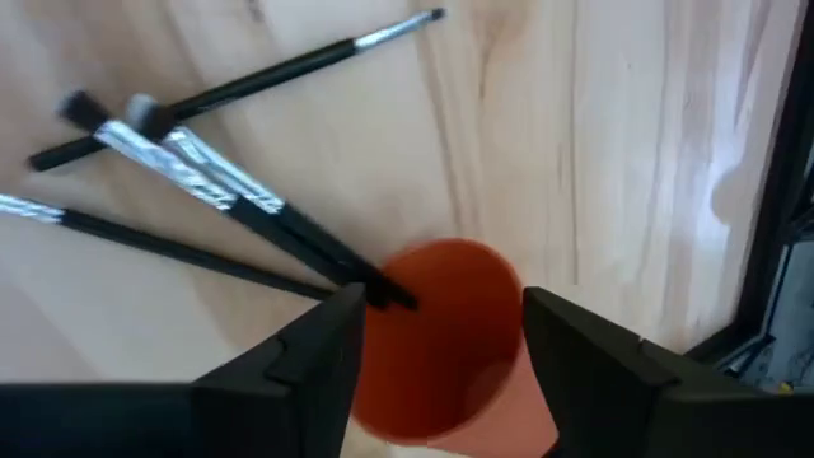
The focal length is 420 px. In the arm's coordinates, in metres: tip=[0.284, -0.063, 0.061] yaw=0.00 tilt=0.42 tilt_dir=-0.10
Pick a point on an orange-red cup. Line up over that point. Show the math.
Orange-red cup: pixel (439, 337)
Going straight down, the gripper lands at: (358, 210)
Error right in the image ≈ 0.030 m
Error up in the image ≈ -0.062 m
Image right, in the arm's axes = (cos(yaw), sin(yaw)) = (cos(0.00), sin(0.00)) = (1.000, 0.000)
Image up, in the arm's axes = (-sin(yaw), cos(yaw)) = (0.000, 1.000)
Move = error right * image right + error up * image up = 0.030 * (1.000, 0.000) + (-0.062) * (0.000, 1.000) = (0.030, -0.062) m
New position = tip + move = (0.284, -0.063) + (0.030, -0.062) = (0.314, -0.125) m
Distance to move = sqrt(0.030^2 + (-0.062)^2) = 0.069 m
Lined up already (within 0.02 m)? 0.069 >= 0.02, so no
